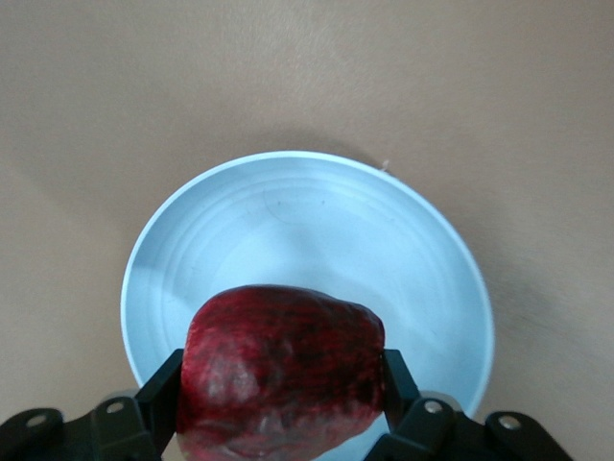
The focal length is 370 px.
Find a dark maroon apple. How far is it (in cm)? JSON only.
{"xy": [282, 383], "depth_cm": 11.5}
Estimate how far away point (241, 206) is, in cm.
20.3
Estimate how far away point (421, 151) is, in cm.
19.4
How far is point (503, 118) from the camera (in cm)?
18.5
